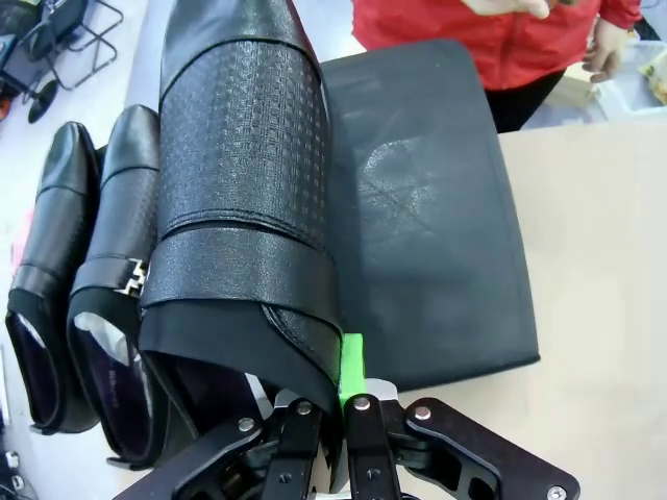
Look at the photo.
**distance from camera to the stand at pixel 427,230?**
25.6 cm

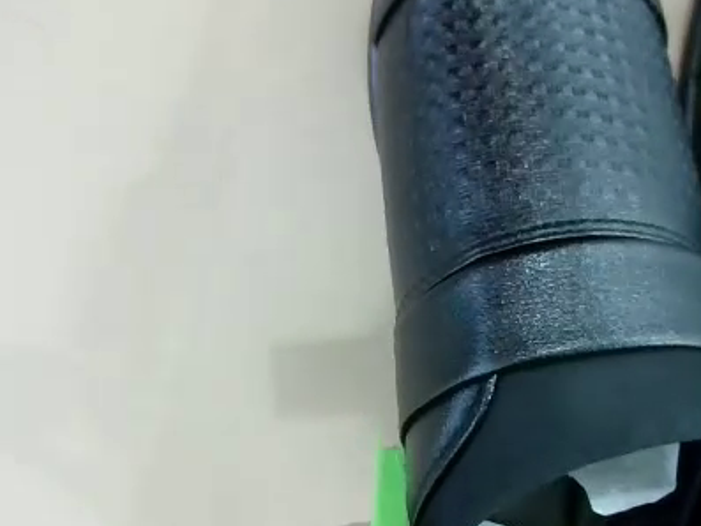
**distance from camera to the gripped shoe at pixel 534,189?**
11.1 cm

